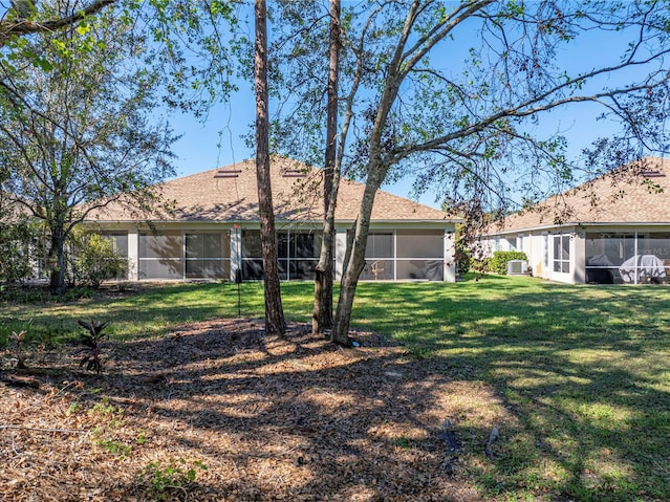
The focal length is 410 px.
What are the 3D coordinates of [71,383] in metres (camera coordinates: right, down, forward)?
(-2.75, 1.38, 4.31)

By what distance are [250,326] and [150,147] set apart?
8195mm

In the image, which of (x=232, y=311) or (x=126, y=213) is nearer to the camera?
(x=232, y=311)

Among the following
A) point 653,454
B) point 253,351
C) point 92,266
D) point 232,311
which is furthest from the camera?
point 92,266

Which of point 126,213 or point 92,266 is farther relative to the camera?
point 126,213

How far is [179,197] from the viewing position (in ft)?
66.6

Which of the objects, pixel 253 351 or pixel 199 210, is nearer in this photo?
pixel 253 351

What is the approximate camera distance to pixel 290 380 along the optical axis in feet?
16.5

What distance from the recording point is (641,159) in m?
5.38

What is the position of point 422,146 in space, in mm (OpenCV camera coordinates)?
(1164, -1404, 5537)

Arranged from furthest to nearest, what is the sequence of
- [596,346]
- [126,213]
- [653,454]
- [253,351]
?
[126,213]
[596,346]
[253,351]
[653,454]

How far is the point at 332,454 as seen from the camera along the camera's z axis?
11.1ft

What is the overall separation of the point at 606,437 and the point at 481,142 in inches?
155

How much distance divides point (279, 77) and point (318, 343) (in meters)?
5.24

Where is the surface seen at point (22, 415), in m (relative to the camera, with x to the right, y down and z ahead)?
(-2.62, 1.38, 3.46)

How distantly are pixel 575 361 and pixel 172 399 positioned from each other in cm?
565

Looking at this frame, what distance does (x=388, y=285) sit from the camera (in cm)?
1677

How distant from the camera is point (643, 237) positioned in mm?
17973

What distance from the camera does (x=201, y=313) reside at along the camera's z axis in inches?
390

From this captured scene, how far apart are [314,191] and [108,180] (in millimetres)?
3450

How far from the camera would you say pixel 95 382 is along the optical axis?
4.66 m

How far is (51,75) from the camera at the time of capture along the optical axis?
10.2m

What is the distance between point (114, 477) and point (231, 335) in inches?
166
